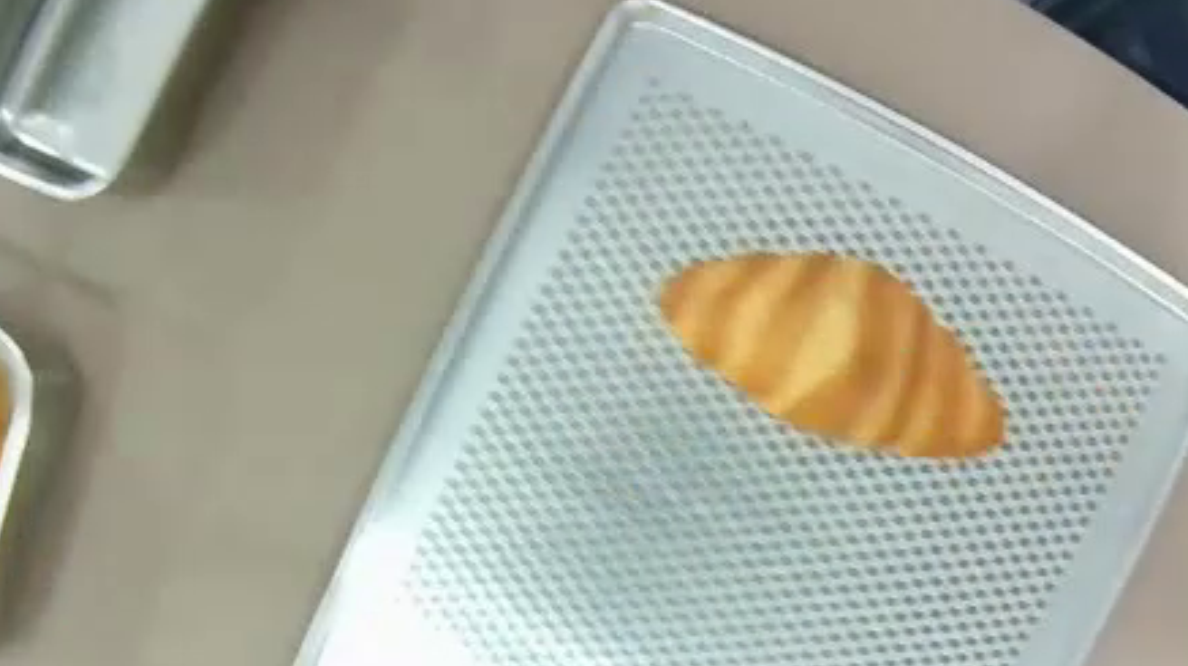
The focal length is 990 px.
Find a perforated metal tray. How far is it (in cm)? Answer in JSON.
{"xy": [629, 626], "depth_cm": 41.4}
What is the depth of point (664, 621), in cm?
41.2
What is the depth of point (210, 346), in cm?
41.1
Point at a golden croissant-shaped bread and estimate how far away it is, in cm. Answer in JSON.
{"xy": [822, 335], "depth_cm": 34.7}
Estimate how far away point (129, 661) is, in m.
0.431
